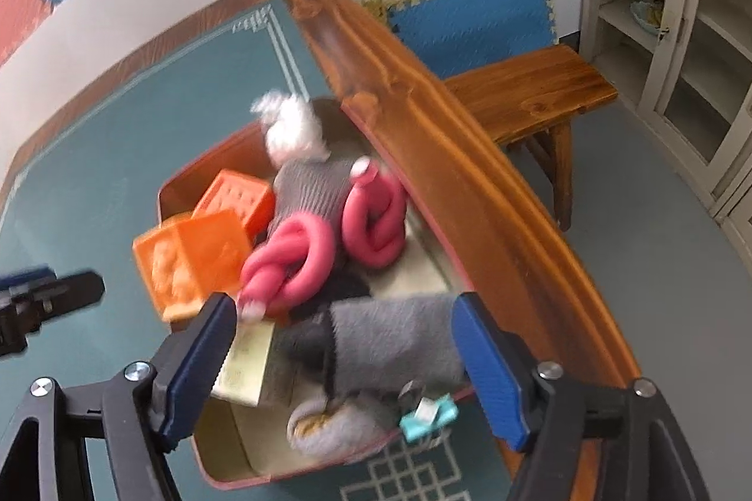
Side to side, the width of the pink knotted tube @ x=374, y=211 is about 3.9 cm.
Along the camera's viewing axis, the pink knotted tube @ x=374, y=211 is 22.3 cm out.
